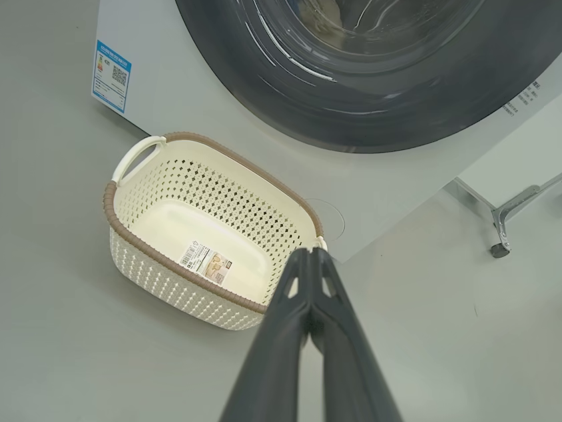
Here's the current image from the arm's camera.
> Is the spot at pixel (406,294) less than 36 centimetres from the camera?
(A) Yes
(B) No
B
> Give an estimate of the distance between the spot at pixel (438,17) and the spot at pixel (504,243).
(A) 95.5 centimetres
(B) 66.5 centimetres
A
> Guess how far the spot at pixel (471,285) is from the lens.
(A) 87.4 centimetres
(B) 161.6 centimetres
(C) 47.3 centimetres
A
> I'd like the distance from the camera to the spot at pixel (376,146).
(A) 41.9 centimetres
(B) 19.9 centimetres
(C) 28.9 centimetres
A
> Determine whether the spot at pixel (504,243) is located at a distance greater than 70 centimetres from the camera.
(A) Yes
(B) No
A
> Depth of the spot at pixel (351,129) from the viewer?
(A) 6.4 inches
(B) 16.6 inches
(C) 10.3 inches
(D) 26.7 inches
B
